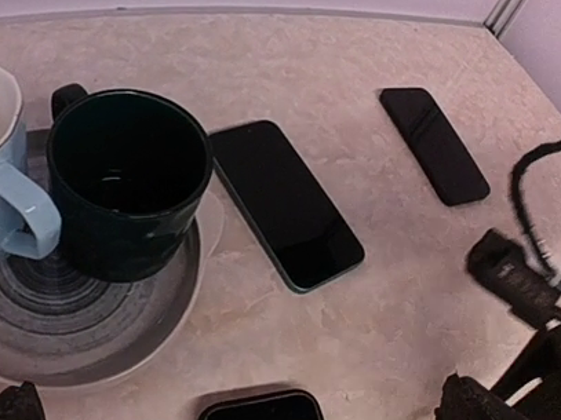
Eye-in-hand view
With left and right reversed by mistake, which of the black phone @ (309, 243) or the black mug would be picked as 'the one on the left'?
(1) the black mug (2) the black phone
(2) the black phone
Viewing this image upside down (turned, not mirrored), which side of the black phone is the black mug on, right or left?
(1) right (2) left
(1) right
